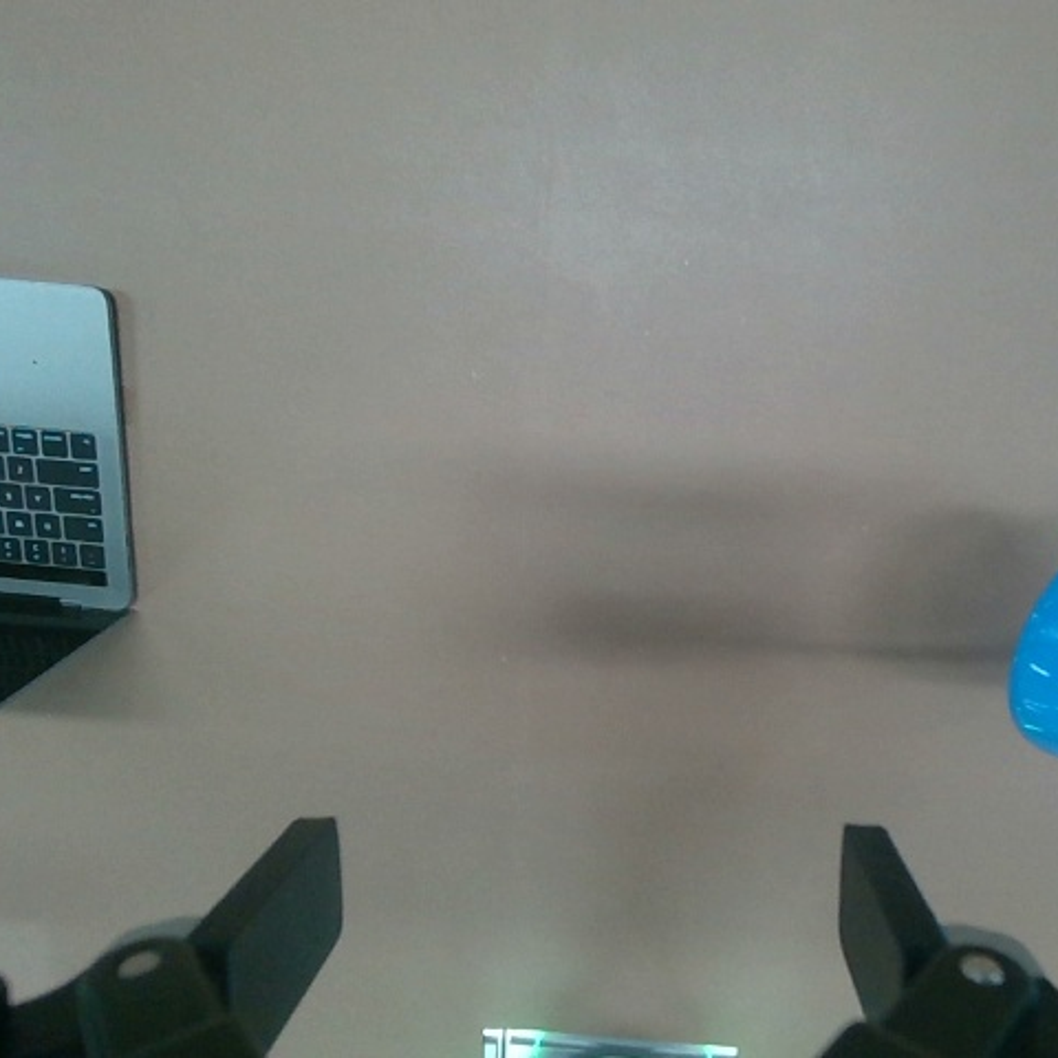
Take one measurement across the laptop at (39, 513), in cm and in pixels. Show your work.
Actual span ≈ 23.9 cm
Edges: (39, 283), (39, 675)
Apparent span = 675 - 283 = 392 px
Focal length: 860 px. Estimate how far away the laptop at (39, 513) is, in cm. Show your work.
Distance from the camera = focal length · actual span / apparent span = 860 · 23.9 / 392 = 52.4 cm
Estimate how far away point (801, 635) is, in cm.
57.0
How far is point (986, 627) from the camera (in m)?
0.56
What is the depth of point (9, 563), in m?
0.56
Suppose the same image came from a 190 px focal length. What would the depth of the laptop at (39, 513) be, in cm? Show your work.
Distance from the camera = focal length · actual span / apparent span = 190 · 23.9 / 392 = 11.6 cm
